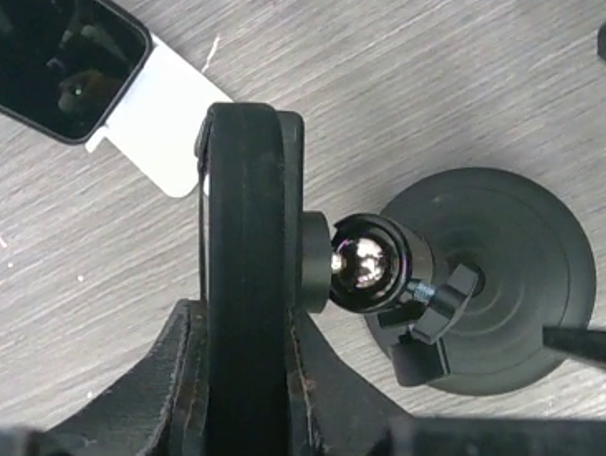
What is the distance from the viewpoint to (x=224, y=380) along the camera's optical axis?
0.329ft

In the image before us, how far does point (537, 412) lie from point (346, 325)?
0.337 feet

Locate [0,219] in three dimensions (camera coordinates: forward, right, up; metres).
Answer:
(0.419, -0.201, 0.006)

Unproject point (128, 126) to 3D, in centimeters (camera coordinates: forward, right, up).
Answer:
(38.6, -10.5, 6.1)

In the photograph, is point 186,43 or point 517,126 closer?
point 517,126

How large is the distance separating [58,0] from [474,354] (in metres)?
0.259

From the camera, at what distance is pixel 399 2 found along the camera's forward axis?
0.353 metres

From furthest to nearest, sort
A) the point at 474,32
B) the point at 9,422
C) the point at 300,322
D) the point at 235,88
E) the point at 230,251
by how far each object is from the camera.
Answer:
the point at 9,422 → the point at 235,88 → the point at 474,32 → the point at 300,322 → the point at 230,251

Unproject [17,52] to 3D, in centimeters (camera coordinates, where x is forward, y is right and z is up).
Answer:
(29.9, -13.5, 8.3)

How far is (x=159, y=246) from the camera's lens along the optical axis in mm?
385

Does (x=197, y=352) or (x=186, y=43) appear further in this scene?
(x=186, y=43)

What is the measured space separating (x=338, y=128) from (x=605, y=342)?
231 millimetres

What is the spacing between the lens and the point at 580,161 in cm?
32.4

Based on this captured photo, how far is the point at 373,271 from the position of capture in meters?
0.171

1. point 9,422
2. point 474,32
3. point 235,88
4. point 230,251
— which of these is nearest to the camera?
point 230,251

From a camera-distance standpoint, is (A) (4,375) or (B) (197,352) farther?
(A) (4,375)

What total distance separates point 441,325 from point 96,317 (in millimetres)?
273

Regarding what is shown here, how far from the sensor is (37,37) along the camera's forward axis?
0.299 meters

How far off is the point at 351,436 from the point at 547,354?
26.2 cm

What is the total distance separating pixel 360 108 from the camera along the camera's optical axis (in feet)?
1.167

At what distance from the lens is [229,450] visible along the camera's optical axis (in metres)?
0.099

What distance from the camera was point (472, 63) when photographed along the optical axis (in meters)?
0.341

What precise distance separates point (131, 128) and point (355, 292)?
0.254 metres
